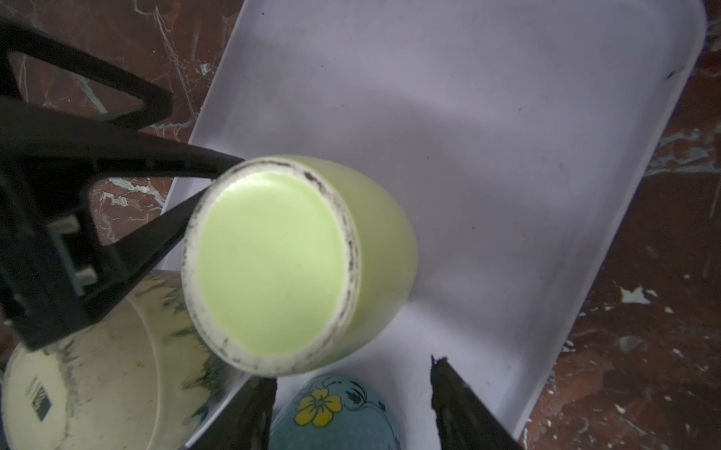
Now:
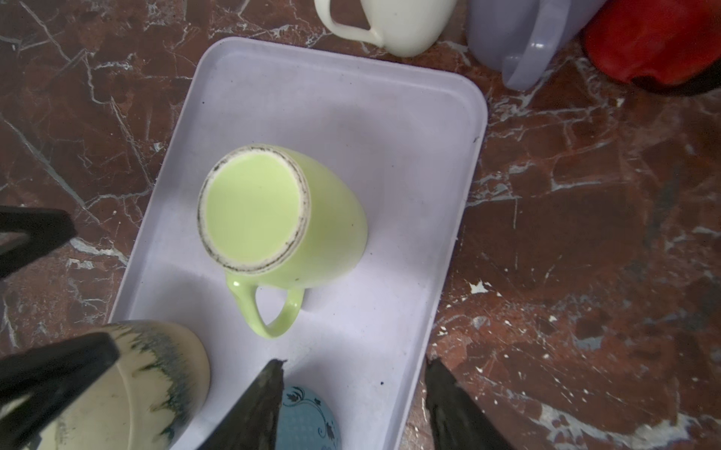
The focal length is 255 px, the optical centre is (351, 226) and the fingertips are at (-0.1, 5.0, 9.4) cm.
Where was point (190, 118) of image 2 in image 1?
[245, 34]
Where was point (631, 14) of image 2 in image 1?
out of view
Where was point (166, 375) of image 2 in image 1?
[203, 345]
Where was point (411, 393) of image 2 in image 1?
[522, 420]
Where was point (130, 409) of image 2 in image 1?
[158, 383]
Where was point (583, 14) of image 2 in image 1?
out of view
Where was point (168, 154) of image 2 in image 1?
[217, 76]
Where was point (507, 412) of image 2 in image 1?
out of view
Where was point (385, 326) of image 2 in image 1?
[484, 327]
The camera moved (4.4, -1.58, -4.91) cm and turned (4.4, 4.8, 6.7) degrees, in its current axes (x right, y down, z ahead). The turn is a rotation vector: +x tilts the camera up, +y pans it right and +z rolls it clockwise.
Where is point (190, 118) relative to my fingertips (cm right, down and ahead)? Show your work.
In image 1: (245, 34)
Lens distortion: small
With the camera's turn undone = (245, 34) rotated by (-4.4, -4.8, -6.7) degrees = (205, 70)
Shift in y = 70 - 118 = -48 px
Pixels from centre = 70 - 226 = -156 px
Depth = (focal length * move down - pixels from centre * move ahead) / shift = (255 * (-1.58) - (-156) * (-4.91)) / (-48) = (-402.9 - 765.96) / (-48) = -1168.86 / (-48) = 24.4 cm
Right of the camera ~ -15.4 cm
Down from the camera ~ -9.8 cm
From the fingertips = (right, down, depth) - fingertips = (-15.4, -9.8, 24.4) - (-0.1, 5.0, 9.4) = (-15.3, -14.8, 15.0) cm
Between the fingers? no
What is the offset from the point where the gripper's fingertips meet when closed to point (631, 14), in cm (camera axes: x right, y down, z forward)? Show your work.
In image 1: out of view, so can't triangulate
Depth by eye ~ 15.2 cm
Right of the camera ~ 16.8 cm
Down from the camera ~ -11.9 cm
From the fingertips = (right, down, depth) - fingertips = (16.8, -11.9, 15.2) - (-0.1, 5.0, 9.4) = (16.9, -16.9, 5.8) cm
Between the fingers? no
